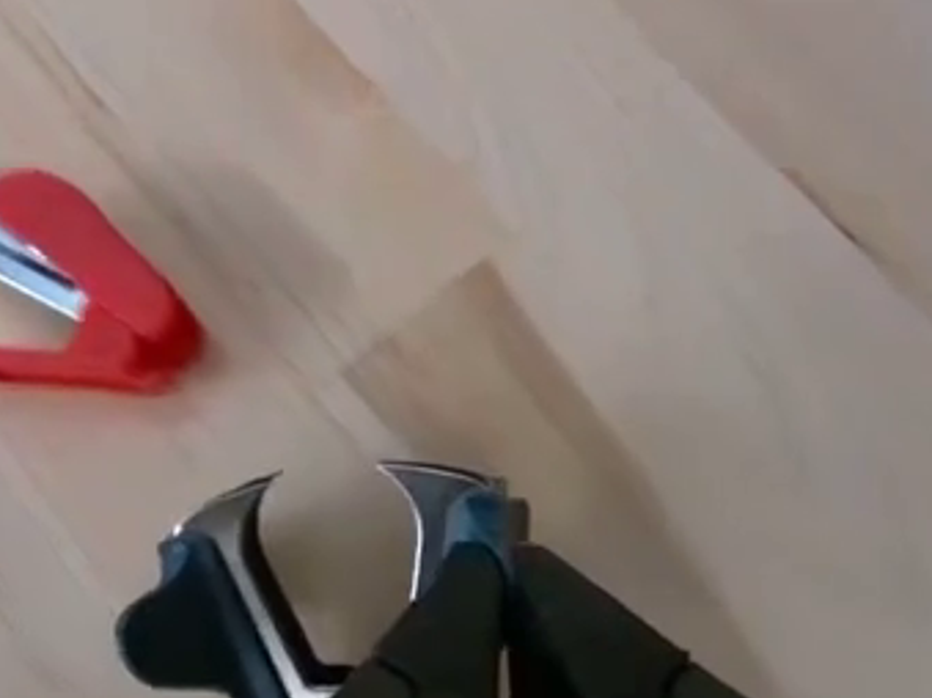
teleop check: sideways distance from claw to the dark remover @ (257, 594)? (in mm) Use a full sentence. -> For the fingers to line up with the dark remover @ (257, 594), the hand should shift 33 millimeters to the left.
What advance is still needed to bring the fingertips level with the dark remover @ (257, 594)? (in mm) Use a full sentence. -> Projected onto the approach axis, the distance from the fingertips to the dark remover @ (257, 594) comes to 14 millimeters.
